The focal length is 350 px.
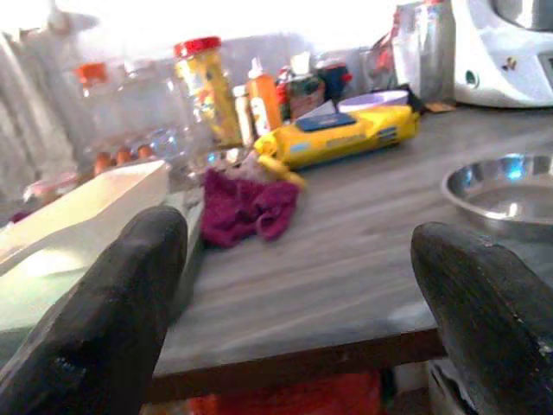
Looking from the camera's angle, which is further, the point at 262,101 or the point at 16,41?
the point at 16,41

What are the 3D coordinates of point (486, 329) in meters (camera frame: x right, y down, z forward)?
(0.040, 0.024, 0.068)

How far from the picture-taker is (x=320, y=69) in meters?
0.76

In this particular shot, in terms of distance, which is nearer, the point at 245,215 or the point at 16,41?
the point at 245,215

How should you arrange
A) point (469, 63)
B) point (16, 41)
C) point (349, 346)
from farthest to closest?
point (16, 41), point (469, 63), point (349, 346)

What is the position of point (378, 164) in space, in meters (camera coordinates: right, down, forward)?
(0.140, -0.059, 0.501)

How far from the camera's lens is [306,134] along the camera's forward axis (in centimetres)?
52.6

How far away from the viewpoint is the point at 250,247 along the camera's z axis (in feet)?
1.16

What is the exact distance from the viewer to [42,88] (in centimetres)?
78.2

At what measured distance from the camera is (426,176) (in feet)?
1.40

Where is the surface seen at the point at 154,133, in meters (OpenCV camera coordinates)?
(-0.282, -0.161, 0.775)

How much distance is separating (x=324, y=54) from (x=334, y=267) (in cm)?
62.5

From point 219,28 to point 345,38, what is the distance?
28.5 centimetres

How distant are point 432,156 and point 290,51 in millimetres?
464

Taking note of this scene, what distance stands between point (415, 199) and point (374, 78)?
0.50m

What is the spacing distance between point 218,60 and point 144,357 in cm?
75.8

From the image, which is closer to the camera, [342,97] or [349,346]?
[349,346]

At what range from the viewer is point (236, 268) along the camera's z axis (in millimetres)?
322

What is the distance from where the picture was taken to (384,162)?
50.4cm

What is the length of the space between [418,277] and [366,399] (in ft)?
1.56

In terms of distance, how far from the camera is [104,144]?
800 mm

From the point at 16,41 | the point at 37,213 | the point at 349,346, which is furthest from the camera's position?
the point at 16,41

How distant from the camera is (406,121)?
0.53 metres
